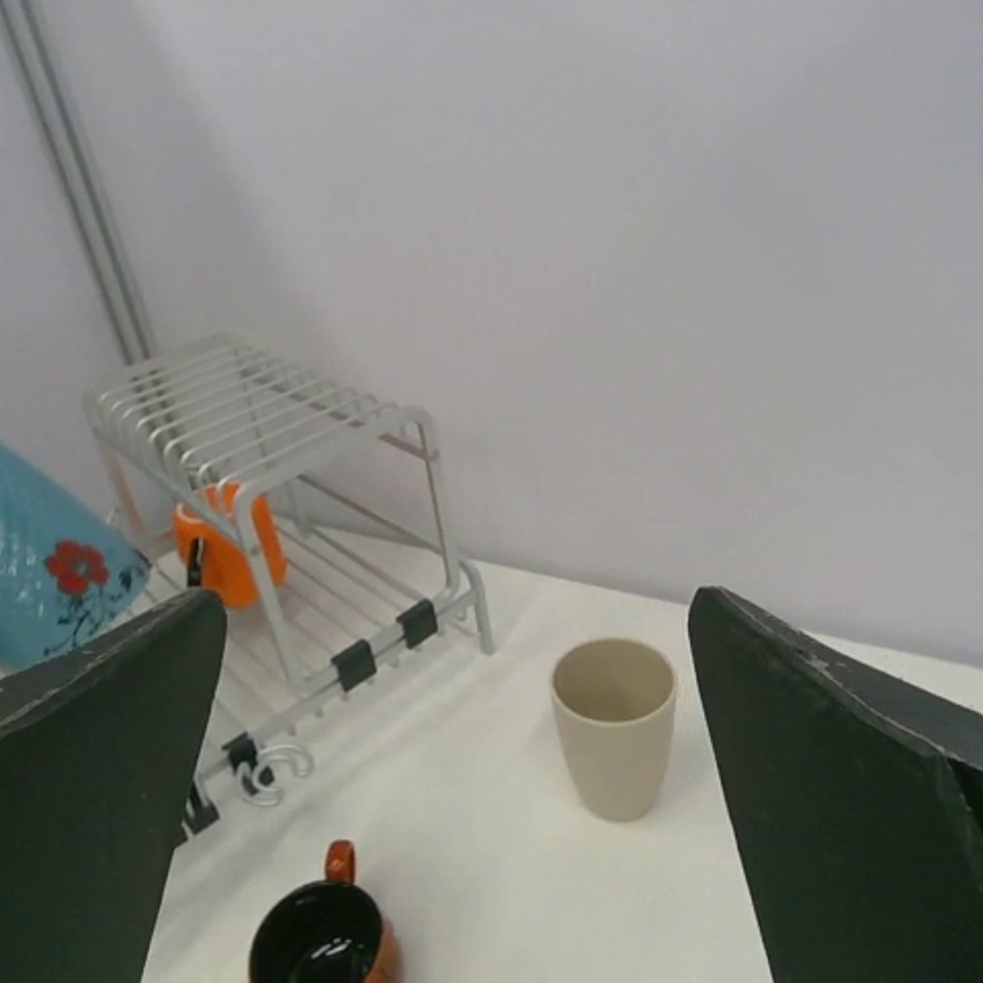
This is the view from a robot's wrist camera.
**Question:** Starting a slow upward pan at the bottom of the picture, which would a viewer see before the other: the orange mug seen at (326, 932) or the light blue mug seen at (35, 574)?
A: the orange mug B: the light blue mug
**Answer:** A

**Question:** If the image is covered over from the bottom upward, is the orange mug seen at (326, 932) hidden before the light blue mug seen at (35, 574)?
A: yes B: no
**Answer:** A

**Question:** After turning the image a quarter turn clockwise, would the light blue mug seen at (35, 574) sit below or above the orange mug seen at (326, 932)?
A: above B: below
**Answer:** A

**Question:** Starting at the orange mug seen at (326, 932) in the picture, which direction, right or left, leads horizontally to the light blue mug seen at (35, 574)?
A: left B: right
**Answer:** A

